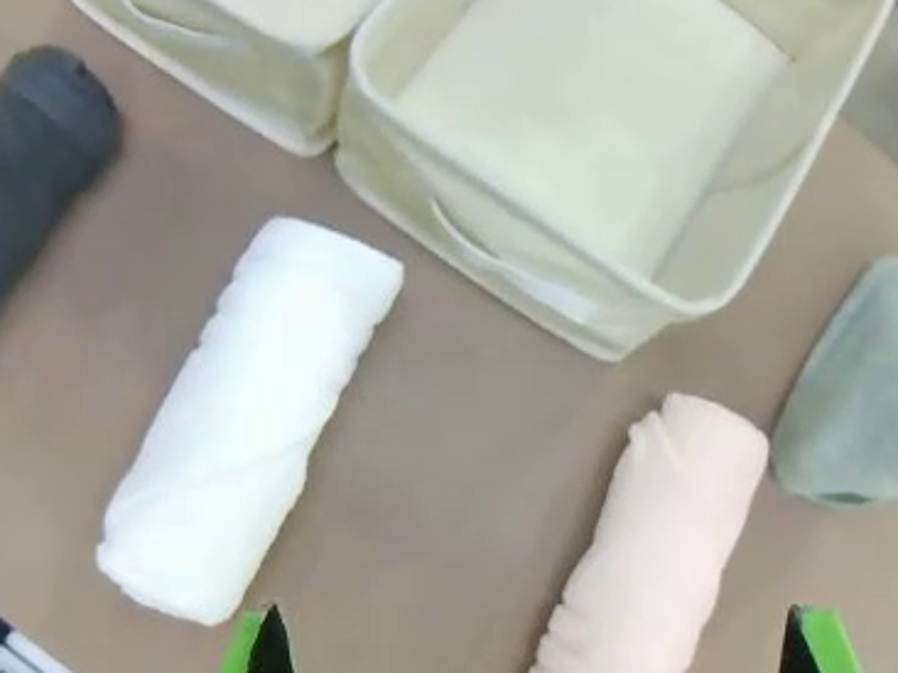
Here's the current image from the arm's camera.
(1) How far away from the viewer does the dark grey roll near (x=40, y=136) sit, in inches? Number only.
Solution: 16.3
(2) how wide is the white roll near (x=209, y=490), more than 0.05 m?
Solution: Yes.
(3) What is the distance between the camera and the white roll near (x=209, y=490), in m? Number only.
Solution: 0.416
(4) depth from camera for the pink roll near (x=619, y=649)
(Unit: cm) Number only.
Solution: 47.9
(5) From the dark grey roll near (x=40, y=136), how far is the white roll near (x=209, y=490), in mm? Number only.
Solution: 211
